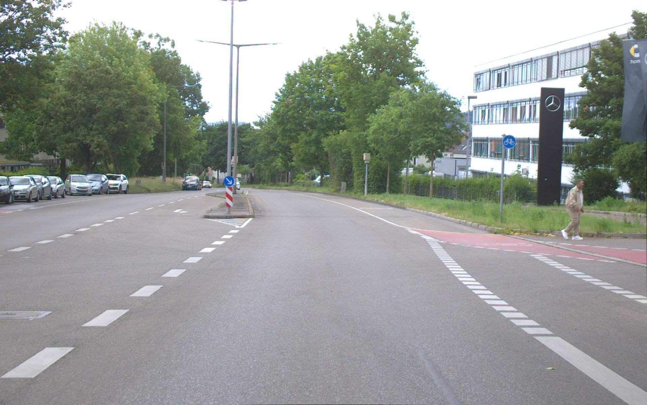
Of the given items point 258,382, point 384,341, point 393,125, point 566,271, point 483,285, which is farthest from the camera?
point 393,125

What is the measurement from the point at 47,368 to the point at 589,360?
14.4 ft

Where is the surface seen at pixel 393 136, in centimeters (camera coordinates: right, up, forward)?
(422, 361, 6780)

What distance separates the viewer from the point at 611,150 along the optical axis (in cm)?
5780

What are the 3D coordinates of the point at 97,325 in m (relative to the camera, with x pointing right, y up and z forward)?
(-2.24, -1.27, 11.58)

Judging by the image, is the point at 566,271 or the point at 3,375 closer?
the point at 3,375

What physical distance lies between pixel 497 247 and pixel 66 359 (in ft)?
58.8

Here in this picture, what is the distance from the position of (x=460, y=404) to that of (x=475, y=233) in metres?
25.0

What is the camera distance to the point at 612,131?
2209 inches

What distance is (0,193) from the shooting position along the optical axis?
2185 inches

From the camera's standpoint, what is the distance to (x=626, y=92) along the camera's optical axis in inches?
2252

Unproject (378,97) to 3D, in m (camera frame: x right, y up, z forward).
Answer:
(3.93, 6.96, 79.91)

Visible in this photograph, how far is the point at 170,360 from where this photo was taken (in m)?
9.49

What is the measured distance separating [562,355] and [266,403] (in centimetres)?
325

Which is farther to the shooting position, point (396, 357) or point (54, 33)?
point (54, 33)

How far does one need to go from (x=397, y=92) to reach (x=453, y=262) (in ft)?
194

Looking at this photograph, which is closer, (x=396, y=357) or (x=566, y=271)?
(x=396, y=357)

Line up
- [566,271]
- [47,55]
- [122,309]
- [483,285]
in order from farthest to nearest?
[47,55], [566,271], [483,285], [122,309]

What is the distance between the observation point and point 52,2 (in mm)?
56131

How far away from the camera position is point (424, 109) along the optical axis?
2353 inches

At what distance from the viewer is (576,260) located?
22498mm

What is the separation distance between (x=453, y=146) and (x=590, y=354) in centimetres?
4971

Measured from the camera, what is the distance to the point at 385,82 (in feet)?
261
